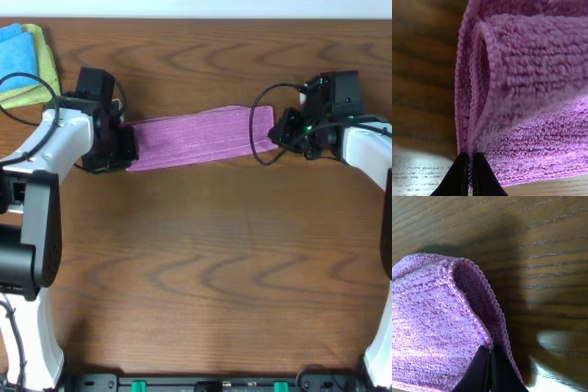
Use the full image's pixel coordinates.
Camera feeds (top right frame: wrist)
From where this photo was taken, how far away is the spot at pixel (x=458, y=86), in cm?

7.9 centimeters.

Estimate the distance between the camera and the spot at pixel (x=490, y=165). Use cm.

9.7 centimeters.

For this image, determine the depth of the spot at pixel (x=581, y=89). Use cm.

8.5 centimeters.

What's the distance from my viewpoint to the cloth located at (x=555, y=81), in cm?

8.0 centimeters.

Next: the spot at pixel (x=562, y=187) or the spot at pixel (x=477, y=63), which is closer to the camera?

The spot at pixel (x=477, y=63).

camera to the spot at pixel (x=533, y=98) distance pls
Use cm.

8.0 centimeters.

